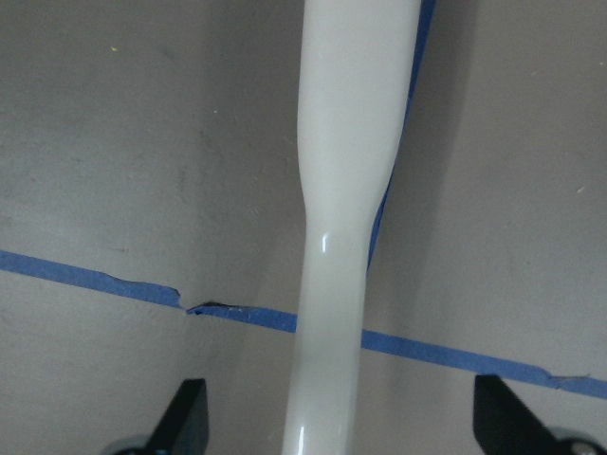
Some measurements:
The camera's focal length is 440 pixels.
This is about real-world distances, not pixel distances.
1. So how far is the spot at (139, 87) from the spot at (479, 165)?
0.162 m.
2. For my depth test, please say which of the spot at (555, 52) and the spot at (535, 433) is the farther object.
The spot at (555, 52).
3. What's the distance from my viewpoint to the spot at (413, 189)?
0.208 m.
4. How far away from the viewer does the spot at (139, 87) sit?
0.202 m.
